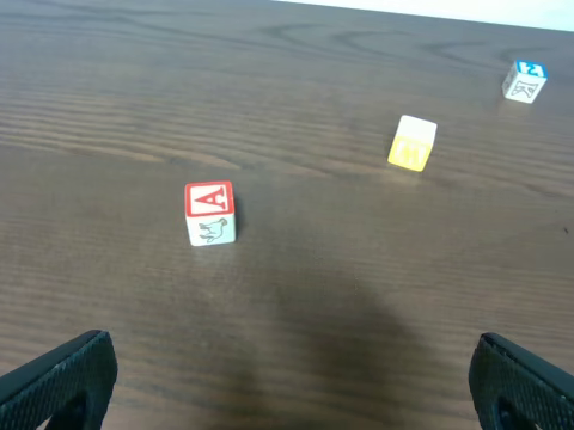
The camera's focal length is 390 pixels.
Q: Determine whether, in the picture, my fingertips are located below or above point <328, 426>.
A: above
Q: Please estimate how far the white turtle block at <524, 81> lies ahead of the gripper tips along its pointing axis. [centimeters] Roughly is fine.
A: 35 cm
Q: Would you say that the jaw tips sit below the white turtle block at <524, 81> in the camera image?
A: yep
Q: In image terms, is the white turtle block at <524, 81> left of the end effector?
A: nope
